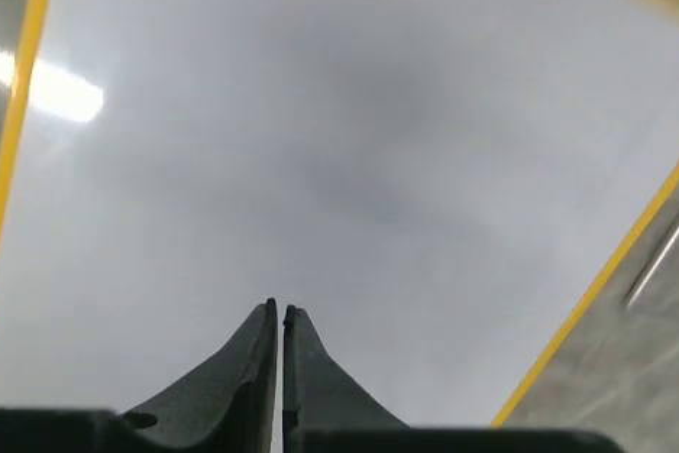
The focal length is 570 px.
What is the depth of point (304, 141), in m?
0.23
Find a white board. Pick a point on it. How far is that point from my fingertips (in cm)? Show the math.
Where the fingertips would meet: pixel (280, 318), depth ≈ 14.9 cm
White board: pixel (381, 116), depth ≈ 22.9 cm
Ahead = object depth - fingertip depth = 22.9 - 14.9 = 8.0 cm
Right of the fingertips ≈ 3.7 cm
Down from the fingertips ≈ -7.2 cm
Distance = √(ahead² + right² + down²) = √(8.0² + 3.7² + (-7.2)²) = 11.4 cm
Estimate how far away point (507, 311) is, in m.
0.29
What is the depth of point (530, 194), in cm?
26.0
